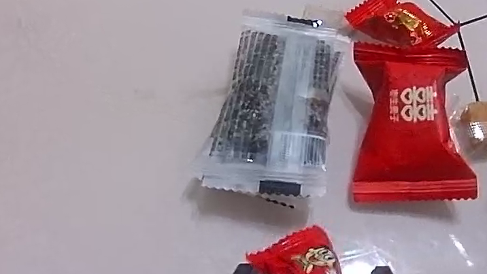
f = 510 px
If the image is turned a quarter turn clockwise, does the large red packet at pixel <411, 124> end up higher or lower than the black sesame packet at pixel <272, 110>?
lower
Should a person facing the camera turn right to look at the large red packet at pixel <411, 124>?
no
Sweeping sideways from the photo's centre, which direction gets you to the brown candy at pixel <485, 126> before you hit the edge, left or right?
right
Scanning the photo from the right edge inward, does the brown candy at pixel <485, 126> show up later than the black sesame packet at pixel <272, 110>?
no
